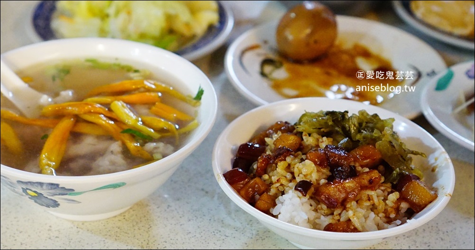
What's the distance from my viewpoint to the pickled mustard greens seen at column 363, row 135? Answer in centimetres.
28.9
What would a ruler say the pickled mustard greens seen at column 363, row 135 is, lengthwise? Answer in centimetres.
6.8
